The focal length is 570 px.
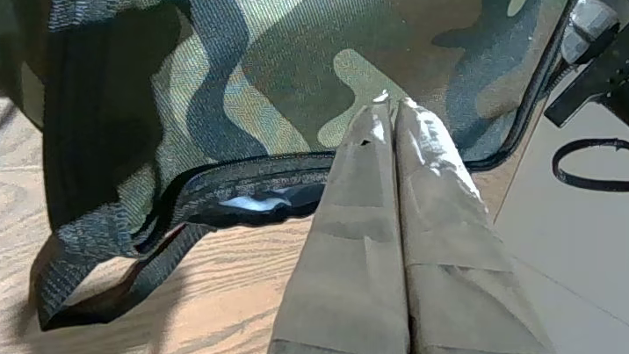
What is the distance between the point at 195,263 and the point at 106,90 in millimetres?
328

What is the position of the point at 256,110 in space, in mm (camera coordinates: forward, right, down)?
(241, -24, -28)

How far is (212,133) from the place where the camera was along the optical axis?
0.744ft

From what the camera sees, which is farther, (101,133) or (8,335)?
(8,335)

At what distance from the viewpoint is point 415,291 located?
0.272 ft

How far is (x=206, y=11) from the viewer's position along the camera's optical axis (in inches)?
7.70

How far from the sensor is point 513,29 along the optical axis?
13.13 inches

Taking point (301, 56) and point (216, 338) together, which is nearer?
point (301, 56)

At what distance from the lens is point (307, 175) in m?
0.28

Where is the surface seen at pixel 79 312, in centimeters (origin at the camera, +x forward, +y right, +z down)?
(42.3, -16.7, 9.6)

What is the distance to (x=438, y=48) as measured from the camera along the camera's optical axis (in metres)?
0.31

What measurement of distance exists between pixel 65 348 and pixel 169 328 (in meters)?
0.09

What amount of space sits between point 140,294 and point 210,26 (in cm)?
30.8

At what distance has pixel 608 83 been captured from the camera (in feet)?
1.14

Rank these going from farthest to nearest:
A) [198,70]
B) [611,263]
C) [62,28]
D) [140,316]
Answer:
[611,263] > [140,316] > [198,70] > [62,28]

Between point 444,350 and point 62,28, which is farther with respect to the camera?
point 62,28

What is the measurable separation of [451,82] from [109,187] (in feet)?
0.68

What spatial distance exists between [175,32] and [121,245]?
0.08 meters

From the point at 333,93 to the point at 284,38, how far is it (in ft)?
0.16

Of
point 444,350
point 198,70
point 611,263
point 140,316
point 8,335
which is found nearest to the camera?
point 444,350

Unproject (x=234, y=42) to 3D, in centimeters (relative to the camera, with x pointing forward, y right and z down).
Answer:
(21.3, -3.0, -5.0)

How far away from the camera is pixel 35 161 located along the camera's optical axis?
0.36m

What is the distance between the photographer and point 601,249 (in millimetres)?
797
